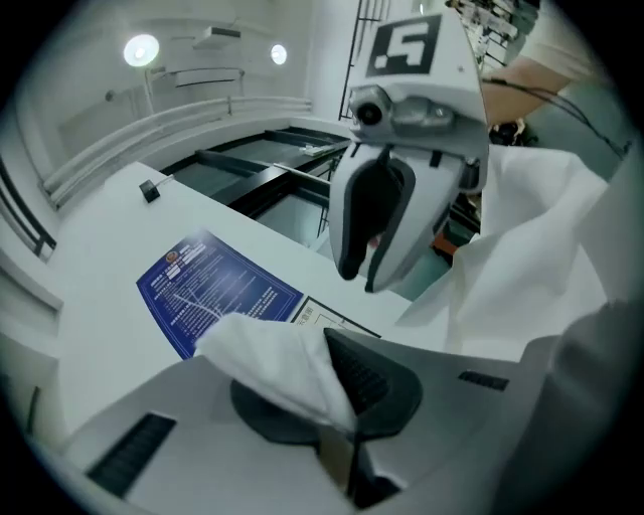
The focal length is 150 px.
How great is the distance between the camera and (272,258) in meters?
0.437

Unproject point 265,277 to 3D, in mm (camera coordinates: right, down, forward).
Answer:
(-145, 61, 393)

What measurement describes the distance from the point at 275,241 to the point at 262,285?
6.22 inches

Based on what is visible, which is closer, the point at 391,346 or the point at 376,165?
the point at 391,346

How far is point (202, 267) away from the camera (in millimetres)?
378

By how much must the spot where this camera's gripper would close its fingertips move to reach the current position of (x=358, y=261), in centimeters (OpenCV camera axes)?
(2.4, -4.8, 1.2)

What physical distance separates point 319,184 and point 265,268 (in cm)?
116.5

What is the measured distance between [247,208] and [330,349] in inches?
49.63

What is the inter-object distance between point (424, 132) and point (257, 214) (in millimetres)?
1297

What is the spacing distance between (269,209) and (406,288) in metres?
1.233

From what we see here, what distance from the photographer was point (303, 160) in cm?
162.8

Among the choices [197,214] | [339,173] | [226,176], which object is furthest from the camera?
[226,176]

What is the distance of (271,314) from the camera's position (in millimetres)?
336

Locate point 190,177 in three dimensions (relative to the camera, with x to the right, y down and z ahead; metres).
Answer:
(-1.831, -1.101, 1.646)

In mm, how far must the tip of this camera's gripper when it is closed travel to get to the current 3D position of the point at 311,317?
258

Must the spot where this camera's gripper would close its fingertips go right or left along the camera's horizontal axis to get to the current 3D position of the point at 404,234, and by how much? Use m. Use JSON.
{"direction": "right", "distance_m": 0.045}

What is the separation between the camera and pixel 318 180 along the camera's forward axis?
4.316 ft

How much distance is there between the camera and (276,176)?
1.287 metres

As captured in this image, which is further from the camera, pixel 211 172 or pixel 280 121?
pixel 280 121

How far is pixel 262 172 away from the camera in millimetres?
1315

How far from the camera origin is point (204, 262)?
0.389 metres

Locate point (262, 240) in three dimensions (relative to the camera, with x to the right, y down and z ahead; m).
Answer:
(-0.184, -0.044, 0.472)

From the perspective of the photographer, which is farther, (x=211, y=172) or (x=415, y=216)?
(x=211, y=172)

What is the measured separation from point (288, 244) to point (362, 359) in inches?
17.29

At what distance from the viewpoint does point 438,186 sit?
73 millimetres

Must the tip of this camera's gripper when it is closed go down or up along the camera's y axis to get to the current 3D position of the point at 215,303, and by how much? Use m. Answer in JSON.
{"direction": "down", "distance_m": 0.068}

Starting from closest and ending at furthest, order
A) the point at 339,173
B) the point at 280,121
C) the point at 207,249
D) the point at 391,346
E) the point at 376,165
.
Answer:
the point at 391,346
the point at 376,165
the point at 339,173
the point at 207,249
the point at 280,121
